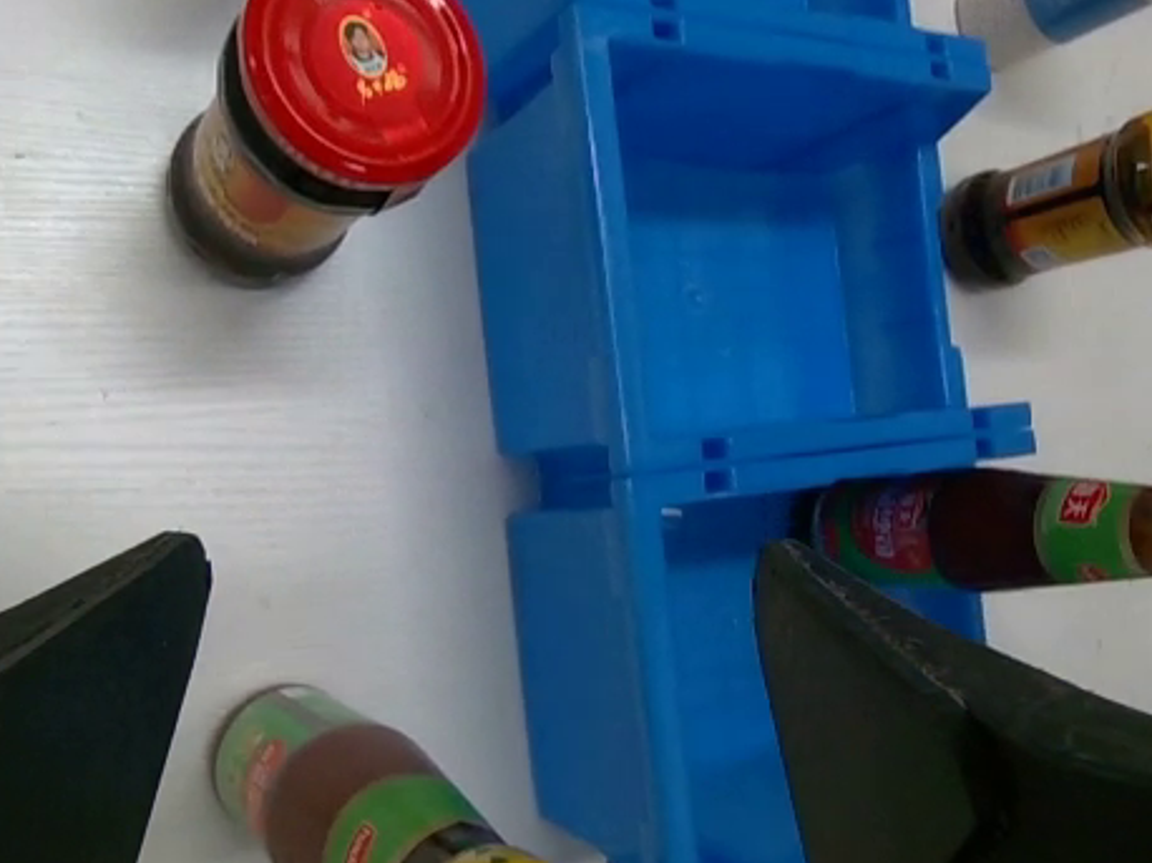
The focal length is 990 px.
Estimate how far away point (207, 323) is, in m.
0.36
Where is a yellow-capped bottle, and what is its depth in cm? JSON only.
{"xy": [368, 834], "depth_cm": 23.1}
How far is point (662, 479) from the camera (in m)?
0.31
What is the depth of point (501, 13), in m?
0.37
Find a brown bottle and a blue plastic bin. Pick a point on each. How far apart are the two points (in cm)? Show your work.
Brown bottle: at (984, 527), depth: about 38.7 cm
Blue plastic bin: at (705, 197), depth: about 47.1 cm
Offset in the image plane: about 17.7 cm
Depth offset = 47.1 - 38.7 = 8.4 cm
Straight-line distance = sqrt(offset in the image plane^2 + depth offset^2) = sqrt(17.7^2 + 8.4^2) = 19.6 cm
